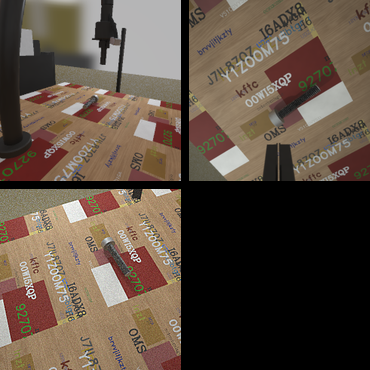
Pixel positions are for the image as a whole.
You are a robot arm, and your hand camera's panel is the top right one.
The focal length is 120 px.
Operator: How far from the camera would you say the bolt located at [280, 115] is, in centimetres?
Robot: Close to 26.9 cm.
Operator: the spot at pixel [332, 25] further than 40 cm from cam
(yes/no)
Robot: No.
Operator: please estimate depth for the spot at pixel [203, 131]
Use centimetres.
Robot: 30.1 cm or so.
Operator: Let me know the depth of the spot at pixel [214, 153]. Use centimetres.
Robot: The depth is 31.6 cm.
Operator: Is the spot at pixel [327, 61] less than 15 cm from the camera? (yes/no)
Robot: No.
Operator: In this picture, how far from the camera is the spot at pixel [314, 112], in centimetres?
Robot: I'd estimate 29.7 cm.
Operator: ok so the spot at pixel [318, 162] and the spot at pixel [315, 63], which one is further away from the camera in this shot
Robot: The spot at pixel [318, 162] is more distant.
